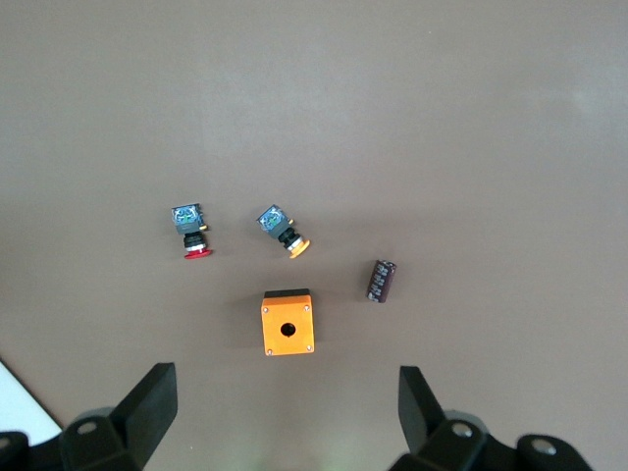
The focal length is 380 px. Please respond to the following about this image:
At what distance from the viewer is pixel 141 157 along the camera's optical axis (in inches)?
21.52

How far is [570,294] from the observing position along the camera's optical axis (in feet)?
2.06

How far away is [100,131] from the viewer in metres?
0.54

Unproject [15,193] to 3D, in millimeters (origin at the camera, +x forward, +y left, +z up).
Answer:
(548, 439, 63)

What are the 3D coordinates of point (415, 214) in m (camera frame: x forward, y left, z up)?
(0.586, -0.153, 0.035)

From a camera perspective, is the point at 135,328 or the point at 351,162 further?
the point at 135,328

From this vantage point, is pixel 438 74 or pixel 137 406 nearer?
pixel 137 406

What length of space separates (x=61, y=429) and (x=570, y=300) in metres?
0.88

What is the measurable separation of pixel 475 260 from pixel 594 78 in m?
0.32

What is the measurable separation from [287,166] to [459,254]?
0.997 feet

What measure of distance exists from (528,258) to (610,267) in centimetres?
14.5

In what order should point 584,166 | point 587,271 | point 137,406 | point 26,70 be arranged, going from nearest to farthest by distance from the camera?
point 137,406, point 26,70, point 584,166, point 587,271

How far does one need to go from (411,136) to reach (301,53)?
19.7cm

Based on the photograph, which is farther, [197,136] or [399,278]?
[399,278]

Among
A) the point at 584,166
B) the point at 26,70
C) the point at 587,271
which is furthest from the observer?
the point at 587,271

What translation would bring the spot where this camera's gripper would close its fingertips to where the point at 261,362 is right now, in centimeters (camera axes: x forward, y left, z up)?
(46.1, 8.0, -14.7)

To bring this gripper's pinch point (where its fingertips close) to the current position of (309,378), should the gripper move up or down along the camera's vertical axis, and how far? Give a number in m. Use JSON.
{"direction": "down", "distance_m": 0.177}

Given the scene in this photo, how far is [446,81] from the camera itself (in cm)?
54.8

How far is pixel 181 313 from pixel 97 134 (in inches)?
11.46

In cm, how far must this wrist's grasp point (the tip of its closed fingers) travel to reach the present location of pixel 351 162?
44.0

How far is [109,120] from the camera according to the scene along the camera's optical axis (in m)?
0.53

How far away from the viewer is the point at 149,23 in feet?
1.68

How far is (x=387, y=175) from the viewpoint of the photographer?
571 millimetres

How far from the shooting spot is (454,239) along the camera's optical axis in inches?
23.55

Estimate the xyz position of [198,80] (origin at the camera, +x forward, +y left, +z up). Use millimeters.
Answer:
(529, 165, 219)

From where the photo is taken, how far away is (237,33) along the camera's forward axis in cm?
51.9

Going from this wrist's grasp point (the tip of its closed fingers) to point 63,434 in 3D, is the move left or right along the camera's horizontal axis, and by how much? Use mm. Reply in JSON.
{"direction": "left", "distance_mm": 61}
